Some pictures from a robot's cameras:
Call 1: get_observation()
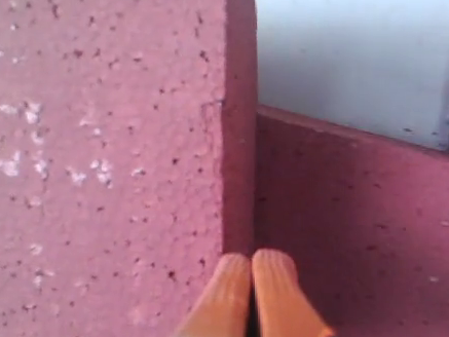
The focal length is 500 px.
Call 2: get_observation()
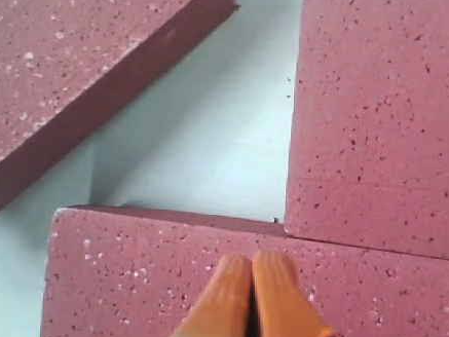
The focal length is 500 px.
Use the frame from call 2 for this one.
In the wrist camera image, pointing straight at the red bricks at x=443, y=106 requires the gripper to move up.
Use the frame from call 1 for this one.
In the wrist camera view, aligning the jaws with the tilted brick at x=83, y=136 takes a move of 4.3 cm to the left and 3.2 cm up.
